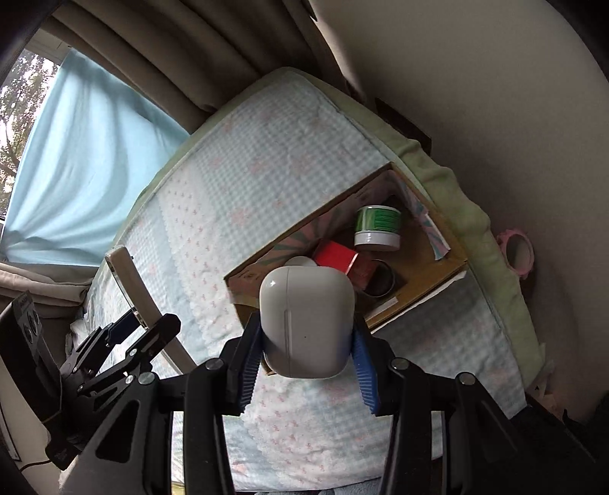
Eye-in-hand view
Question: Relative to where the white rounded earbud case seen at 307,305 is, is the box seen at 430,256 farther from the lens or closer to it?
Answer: Farther

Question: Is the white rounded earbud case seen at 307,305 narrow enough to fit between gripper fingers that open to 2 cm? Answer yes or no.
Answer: No

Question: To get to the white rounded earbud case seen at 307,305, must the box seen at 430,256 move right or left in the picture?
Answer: Left

